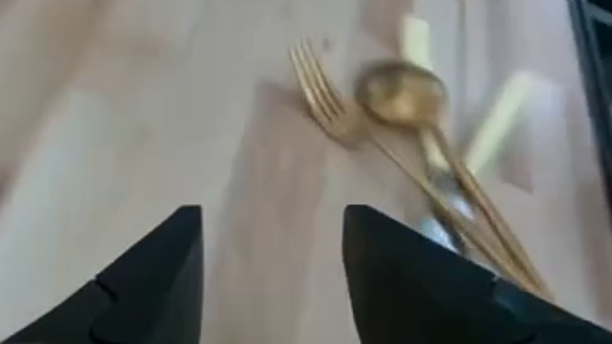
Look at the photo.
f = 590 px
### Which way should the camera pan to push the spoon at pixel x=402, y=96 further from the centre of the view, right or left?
left

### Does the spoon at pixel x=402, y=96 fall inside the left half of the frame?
no

